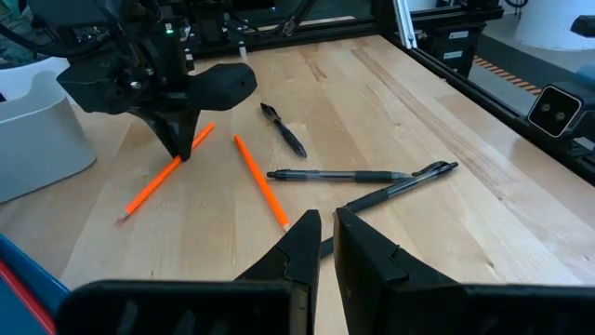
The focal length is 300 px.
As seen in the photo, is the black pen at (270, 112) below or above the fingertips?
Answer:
Above.
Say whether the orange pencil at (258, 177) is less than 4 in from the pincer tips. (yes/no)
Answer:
No.
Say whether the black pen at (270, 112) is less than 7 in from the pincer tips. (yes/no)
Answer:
No.
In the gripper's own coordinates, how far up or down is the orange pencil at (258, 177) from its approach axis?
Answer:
2.2 in down.
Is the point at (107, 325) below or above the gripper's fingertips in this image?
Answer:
Below.
